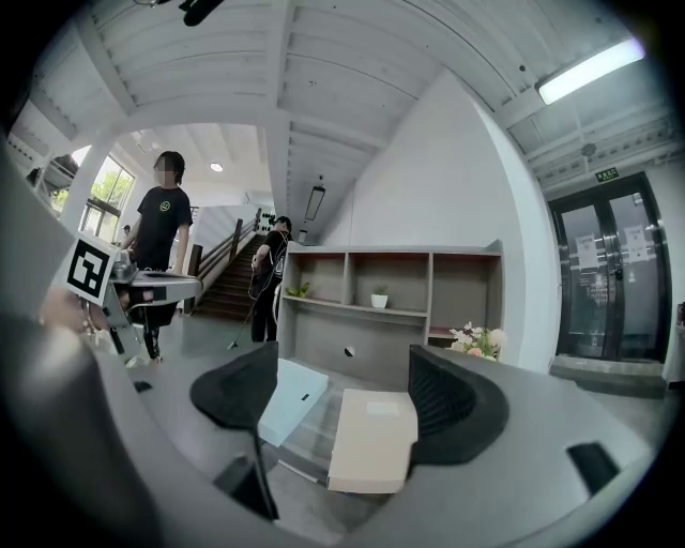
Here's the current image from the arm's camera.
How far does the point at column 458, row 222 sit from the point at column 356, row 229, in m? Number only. 1.457
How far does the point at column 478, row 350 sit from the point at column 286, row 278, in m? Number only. 0.772
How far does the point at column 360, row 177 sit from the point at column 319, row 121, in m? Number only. 1.129
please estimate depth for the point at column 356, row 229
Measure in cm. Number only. 207.1
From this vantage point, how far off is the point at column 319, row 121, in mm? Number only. 1250
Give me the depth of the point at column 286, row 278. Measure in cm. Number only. 74.5
